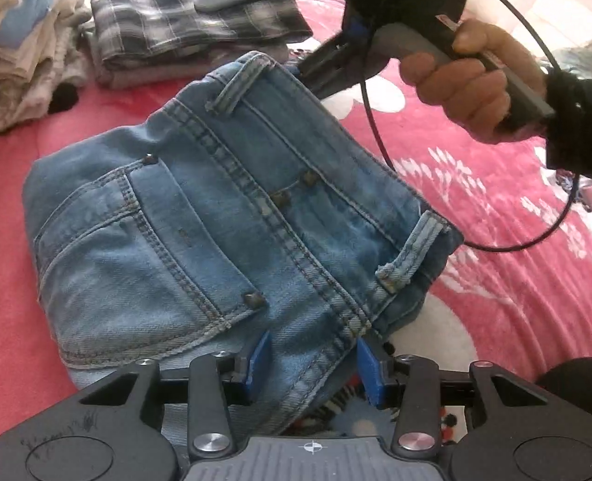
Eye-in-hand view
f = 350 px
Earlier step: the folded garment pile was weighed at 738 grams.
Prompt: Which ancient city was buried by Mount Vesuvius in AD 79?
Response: The Roman city of Pompeii was buried by the eruption of Mount Vesuvius in AD 79.

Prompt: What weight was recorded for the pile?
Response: 738 grams

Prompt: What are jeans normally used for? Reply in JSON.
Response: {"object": "jeans", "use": "worn to cover the legs and lower body"}

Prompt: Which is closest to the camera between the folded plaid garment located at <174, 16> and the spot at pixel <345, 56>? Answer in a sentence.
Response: The spot at pixel <345, 56> is the nearer one.

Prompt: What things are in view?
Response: Folded jeans, plaid cloth, other folded clothes, flowered bedspread, a hand holding a device, a cable, gripper jaws

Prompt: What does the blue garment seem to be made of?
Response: Denim

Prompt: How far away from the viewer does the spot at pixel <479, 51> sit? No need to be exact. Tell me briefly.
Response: Roughly 16 centimetres from the viewpoint.

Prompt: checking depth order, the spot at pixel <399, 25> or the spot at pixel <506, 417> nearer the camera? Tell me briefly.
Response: The spot at pixel <506, 417>, it seems.

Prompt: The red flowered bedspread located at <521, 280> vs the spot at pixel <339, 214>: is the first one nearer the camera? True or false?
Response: false

